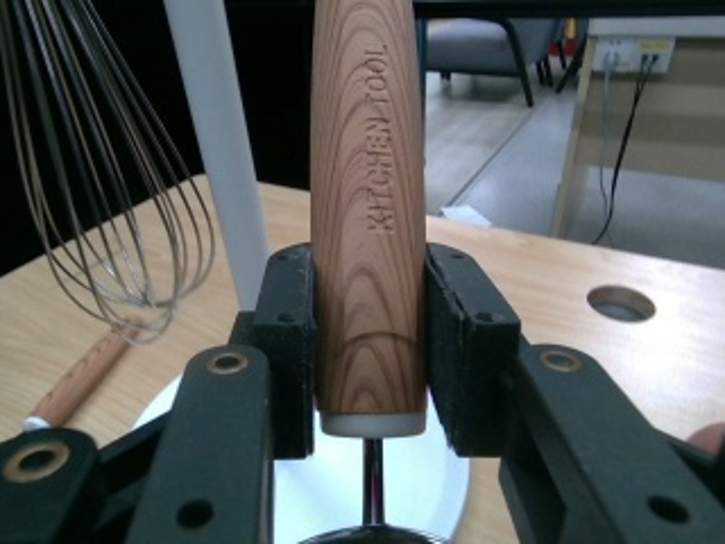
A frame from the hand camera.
Along the camera's viewing axis, the point at <442, 515> is 25.5 centimetres out.
In this image, the depth of the point at <678, 198> is roughly 204.0 centimetres.
Measured from the camera, the point at <75, 384> is 33.4 centimetres away.
The point at <16, 223> is at a depth of 111.2 centimetres.
The photo places the point at <209, 343> at a depth of 38.9 centimetres.
The photo places the point at <304, 32> at a depth of 131.0 centimetres.
The point at <644, 98> is at a depth of 131.5 centimetres.
As the crow flies, the point at <75, 384> to the point at <16, 223> is 100.8 centimetres.
